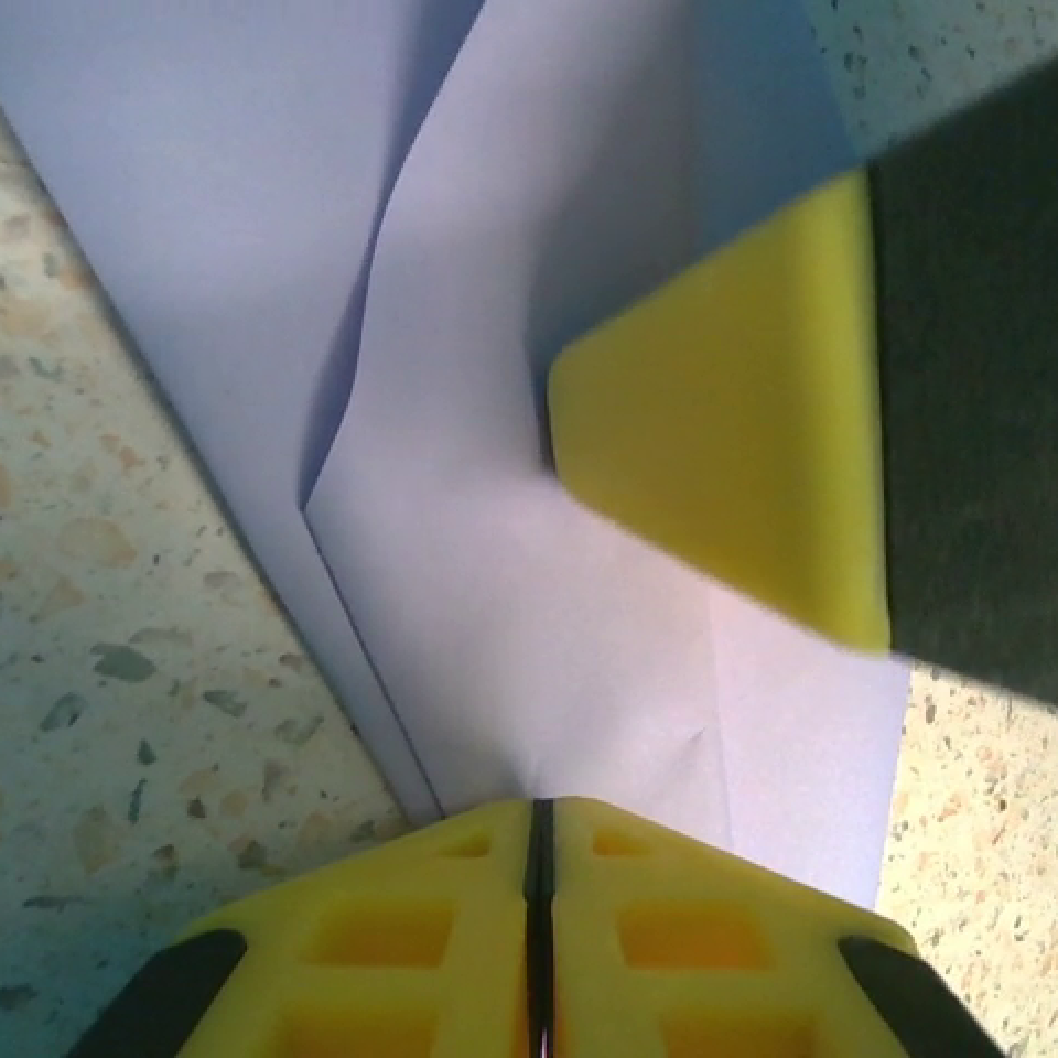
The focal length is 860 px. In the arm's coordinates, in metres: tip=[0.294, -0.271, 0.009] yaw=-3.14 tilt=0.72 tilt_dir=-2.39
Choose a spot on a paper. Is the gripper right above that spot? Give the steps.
Paper: at (514, 649)
Going straight down, the gripper lands at: (528, 837)
Gap right in the picture ≈ -0.002 m
Gap up in the picture ≈ 0.021 m
Picture right, in the arm's axes = (cos(yaw), sin(yaw)) = (cos(-3.14), sin(-3.14)) = (-1.000, -0.002)
Picture up, in the arm's axes = (-sin(yaw), cos(yaw)) = (0.002, -1.000)
Move = gap right * picture right + gap up * picture up = -0.002 * (-1.000, -0.002) + 0.021 * (0.002, -1.000) = (0.002, -0.021) m
Goal = tip + move = (0.294, -0.271) + (0.002, -0.021) = (0.296, -0.292) m
Length of the move = sqrt(0.002^2 + (-0.021)^2) = 0.021 m
Lined up (within 0.02 m)? 0.021 >= 0.02, so no
